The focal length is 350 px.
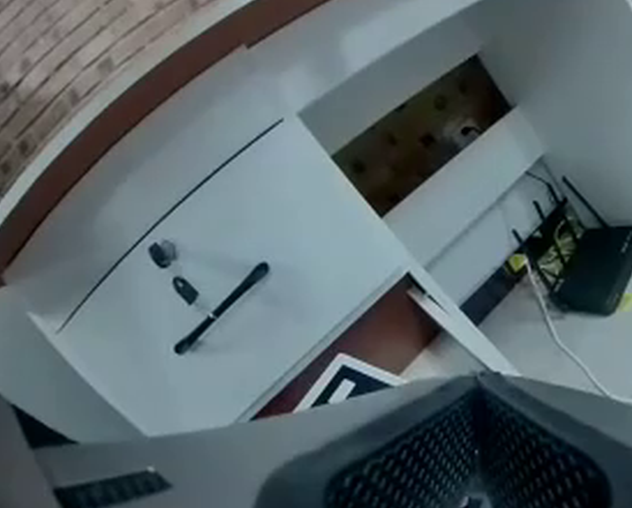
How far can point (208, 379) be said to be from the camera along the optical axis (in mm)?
338

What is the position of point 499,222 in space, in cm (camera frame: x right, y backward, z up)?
(45.6, -80.0, 7.3)

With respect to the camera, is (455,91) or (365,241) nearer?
(365,241)

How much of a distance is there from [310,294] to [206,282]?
90 millimetres

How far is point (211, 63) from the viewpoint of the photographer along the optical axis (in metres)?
0.299

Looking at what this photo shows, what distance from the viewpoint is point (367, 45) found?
0.307 meters

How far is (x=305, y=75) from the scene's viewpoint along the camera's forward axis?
313 millimetres

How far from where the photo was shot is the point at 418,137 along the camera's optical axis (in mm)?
832

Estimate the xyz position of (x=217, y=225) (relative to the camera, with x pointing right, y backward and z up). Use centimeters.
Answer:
(-8.4, -31.9, 2.3)

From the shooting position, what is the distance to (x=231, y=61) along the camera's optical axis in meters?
0.299

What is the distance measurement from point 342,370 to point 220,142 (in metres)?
0.211

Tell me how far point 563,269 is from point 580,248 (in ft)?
0.230

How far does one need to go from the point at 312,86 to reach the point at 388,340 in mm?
286

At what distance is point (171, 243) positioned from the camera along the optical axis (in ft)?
1.047

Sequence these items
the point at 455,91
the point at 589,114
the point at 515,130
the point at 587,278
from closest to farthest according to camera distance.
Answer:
the point at 589,114, the point at 587,278, the point at 515,130, the point at 455,91

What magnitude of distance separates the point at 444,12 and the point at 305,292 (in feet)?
1.037

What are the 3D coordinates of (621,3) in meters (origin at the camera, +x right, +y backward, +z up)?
(0.405, -0.286, 0.372)

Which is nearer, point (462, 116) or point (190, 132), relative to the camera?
point (190, 132)

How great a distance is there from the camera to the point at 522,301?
0.785m

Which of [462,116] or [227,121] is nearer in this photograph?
[227,121]

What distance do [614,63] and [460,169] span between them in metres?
0.395

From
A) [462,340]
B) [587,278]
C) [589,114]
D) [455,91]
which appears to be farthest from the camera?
[455,91]

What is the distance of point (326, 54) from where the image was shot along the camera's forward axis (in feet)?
1.014
